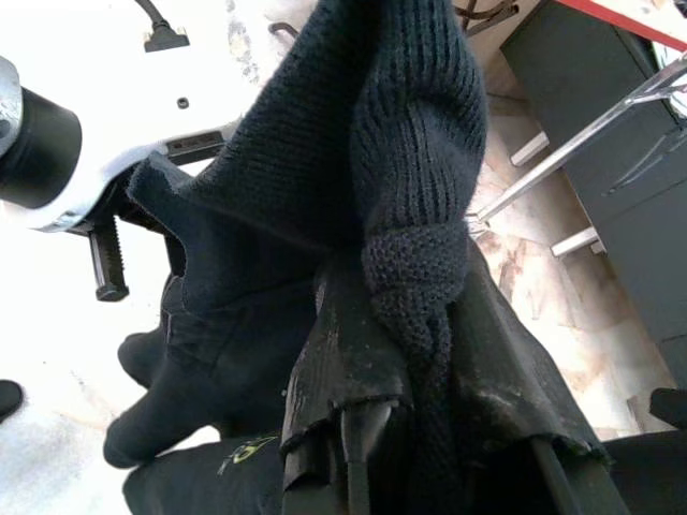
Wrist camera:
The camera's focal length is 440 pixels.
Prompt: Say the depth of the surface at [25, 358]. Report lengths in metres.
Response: 0.728 metres

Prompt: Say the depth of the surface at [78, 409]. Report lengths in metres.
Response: 0.727 metres

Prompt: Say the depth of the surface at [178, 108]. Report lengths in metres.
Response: 0.173 metres

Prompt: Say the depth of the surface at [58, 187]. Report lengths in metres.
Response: 0.182 metres

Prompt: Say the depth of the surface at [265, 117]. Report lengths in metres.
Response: 0.067 metres

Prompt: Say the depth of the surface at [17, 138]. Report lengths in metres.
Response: 0.167 metres

